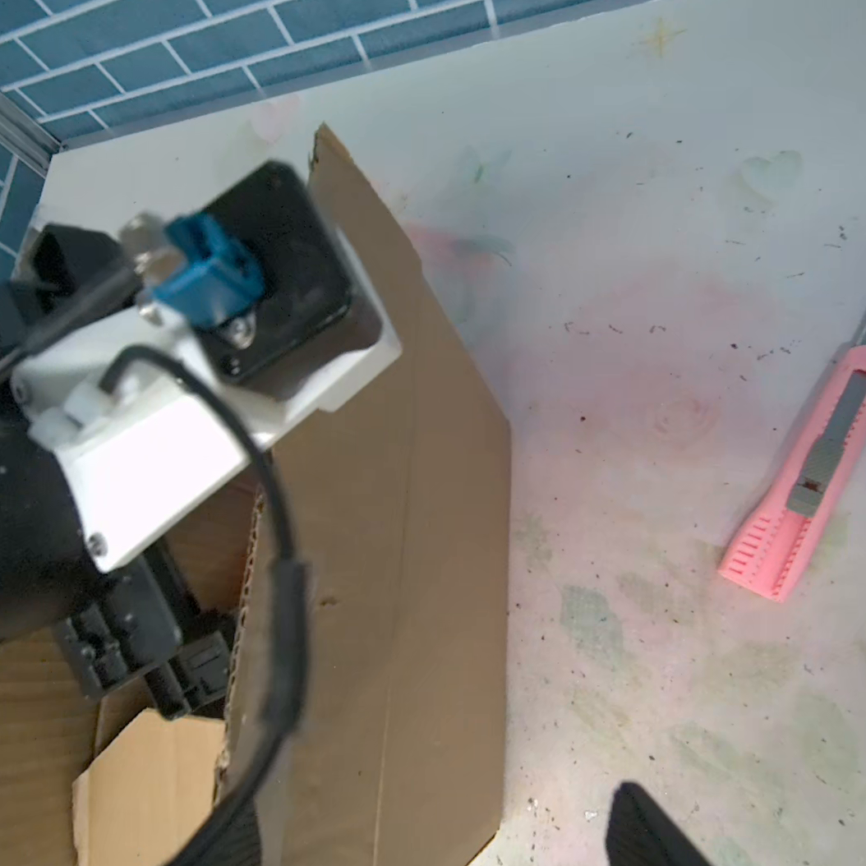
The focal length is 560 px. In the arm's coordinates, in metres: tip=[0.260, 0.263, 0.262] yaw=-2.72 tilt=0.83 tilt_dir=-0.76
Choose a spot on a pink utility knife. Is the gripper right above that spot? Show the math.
Pink utility knife: pixel (769, 551)
Spot straight below the gripper: (585, 715)
Offset right in the picture ~ 0.103 m
Offset up in the picture ~ 0.081 m
Picture right, in the arm's axes = (cos(yaw), sin(yaw)) = (cos(-2.72), sin(-2.72)) = (-0.912, -0.409)
Picture up, in the arm's axes = (-sin(yaw), cos(yaw)) = (0.409, -0.912)
Move = offset right * picture right + offset up * picture up = 0.103 * (-0.912, -0.409) + 0.081 * (0.409, -0.912) = (-0.061, -0.116) m
Goal = tip + move = (0.260, 0.263) + (-0.061, -0.116) = (0.199, 0.147) m
Length of the move = sqrt((-0.061)**2 + (-0.116)**2) = 0.131 m
Lined up (within 0.02 m)? 0.131 >= 0.02, so no
